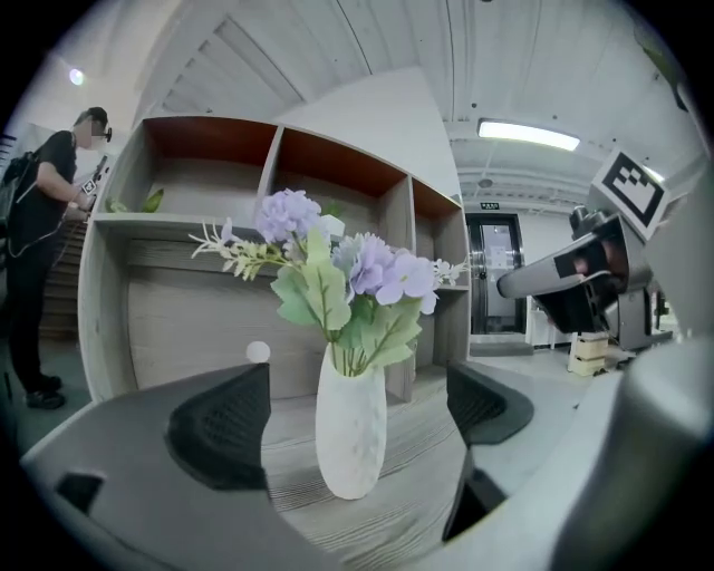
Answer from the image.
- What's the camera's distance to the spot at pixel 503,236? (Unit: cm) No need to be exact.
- 253 cm
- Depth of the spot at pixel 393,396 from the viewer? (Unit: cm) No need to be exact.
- 36 cm
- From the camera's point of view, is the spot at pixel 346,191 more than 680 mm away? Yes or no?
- no
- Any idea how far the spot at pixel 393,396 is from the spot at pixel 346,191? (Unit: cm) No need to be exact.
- 55 cm
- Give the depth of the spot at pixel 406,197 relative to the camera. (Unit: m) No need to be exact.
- 0.37 m
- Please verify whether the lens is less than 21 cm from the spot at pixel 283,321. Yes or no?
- no
